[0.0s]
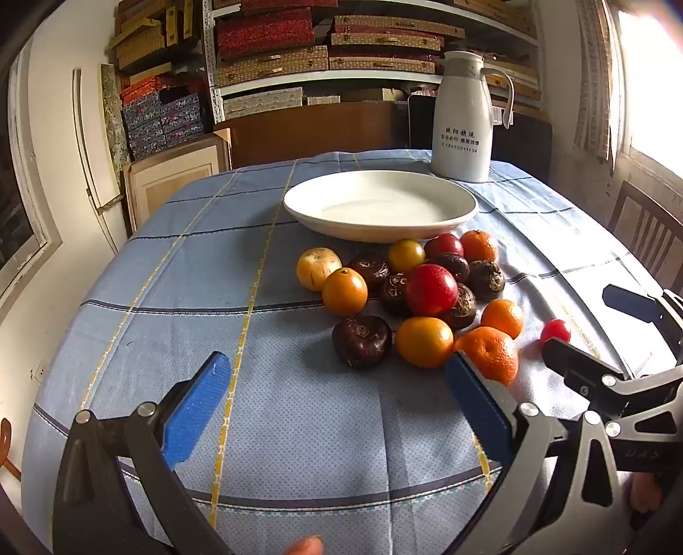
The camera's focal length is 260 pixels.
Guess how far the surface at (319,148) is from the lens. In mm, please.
1148
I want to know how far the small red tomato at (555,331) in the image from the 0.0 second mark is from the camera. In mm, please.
153
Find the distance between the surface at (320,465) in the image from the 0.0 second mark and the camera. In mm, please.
123
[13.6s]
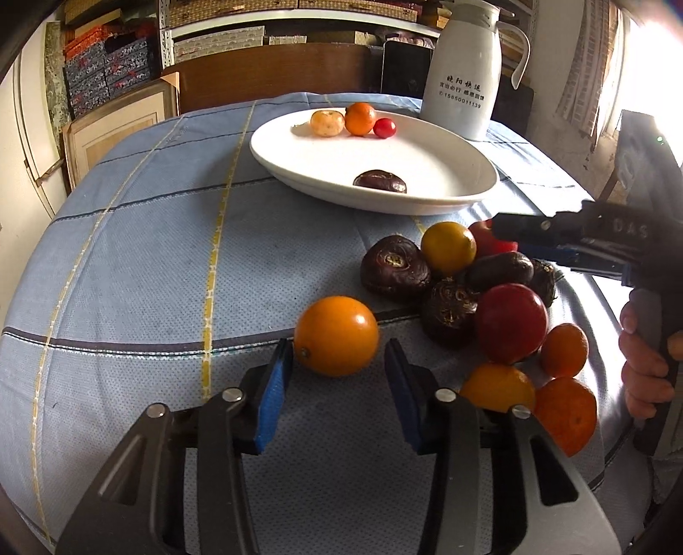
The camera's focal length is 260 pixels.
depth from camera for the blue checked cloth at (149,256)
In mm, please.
164
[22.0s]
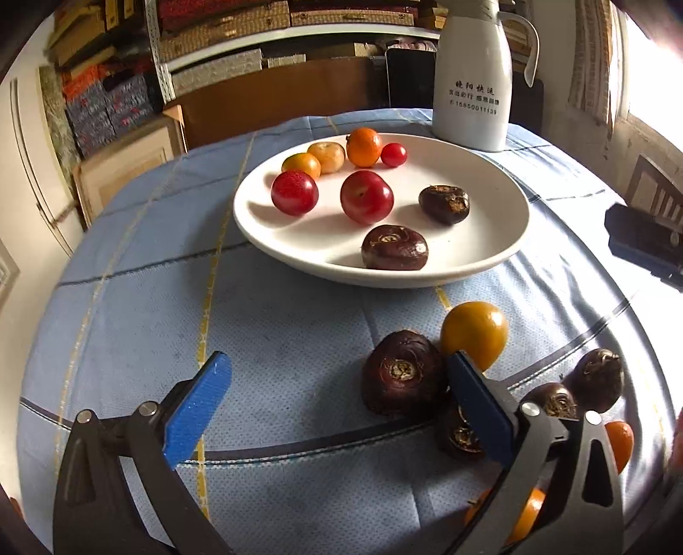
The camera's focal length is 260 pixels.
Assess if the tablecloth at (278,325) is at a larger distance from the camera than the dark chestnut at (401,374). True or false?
True.
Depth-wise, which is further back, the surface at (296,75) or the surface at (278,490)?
surface at (296,75)
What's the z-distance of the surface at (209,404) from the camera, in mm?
84
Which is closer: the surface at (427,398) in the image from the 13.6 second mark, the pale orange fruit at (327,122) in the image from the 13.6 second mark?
surface at (427,398) in the image from the 13.6 second mark
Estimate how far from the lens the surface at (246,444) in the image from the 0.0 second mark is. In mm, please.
133
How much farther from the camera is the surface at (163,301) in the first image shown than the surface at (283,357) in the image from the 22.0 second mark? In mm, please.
100
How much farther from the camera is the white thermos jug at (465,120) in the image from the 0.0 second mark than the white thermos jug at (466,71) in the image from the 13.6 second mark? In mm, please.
113
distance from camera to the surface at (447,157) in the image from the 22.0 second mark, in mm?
262
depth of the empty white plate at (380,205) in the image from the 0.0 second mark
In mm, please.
374
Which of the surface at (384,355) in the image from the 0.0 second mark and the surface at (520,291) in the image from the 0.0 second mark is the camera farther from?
surface at (520,291) in the image from the 0.0 second mark
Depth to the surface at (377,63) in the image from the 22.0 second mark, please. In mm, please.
823
